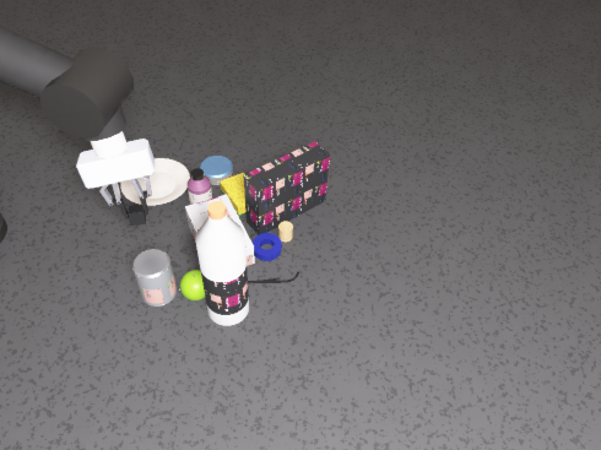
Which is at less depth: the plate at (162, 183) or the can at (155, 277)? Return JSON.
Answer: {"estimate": "can"}
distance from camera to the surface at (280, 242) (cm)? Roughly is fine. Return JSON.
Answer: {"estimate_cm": 123}
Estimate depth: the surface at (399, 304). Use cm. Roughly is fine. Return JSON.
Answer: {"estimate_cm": 115}
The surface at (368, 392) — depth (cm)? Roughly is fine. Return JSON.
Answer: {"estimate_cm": 101}
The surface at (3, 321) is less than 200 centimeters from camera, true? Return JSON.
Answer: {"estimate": true}
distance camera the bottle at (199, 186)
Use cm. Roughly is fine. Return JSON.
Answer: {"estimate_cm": 124}
